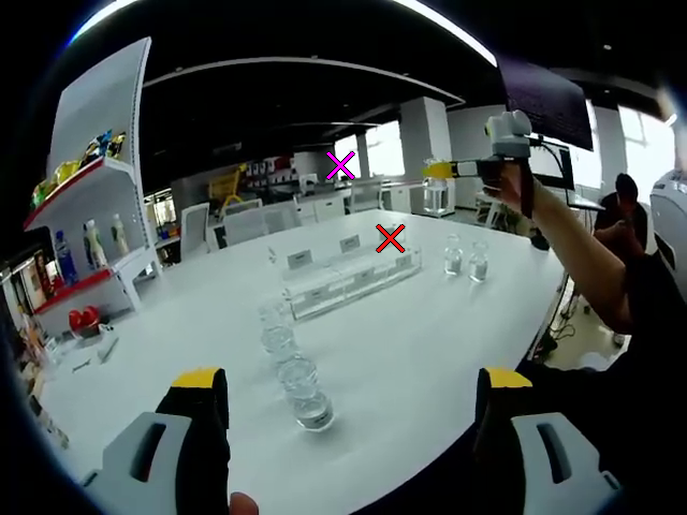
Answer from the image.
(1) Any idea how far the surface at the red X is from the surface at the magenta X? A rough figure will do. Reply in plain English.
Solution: About 5.80 m.
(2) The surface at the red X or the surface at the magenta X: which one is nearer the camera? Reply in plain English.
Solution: The surface at the red X is nearer the lens.
